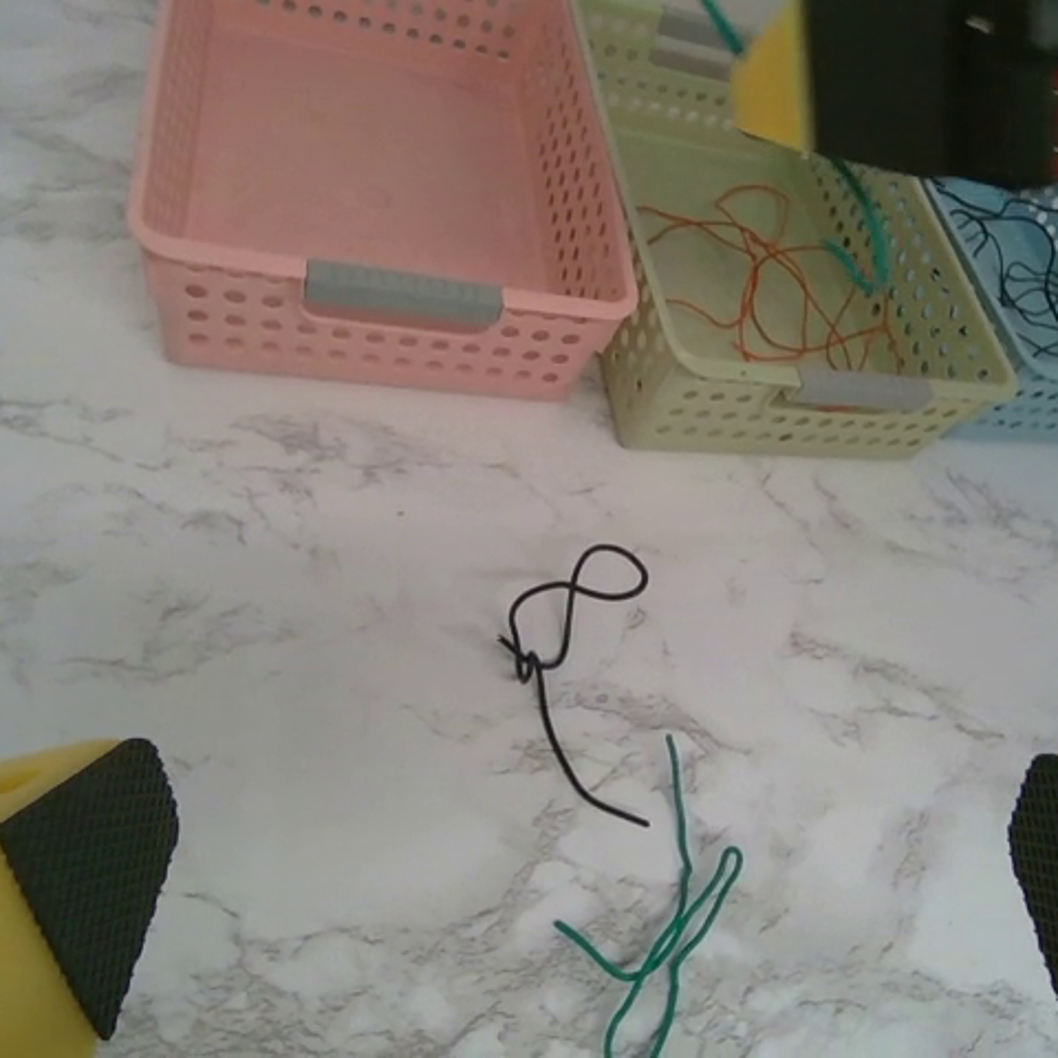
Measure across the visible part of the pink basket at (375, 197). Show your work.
True span ~ 21.6 cm
Opposite edges: (133, 199), (618, 199)
Span in pixels = 618 - 133 = 485 px
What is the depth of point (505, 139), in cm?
54.4
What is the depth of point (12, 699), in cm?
30.2
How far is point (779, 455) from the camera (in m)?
0.480
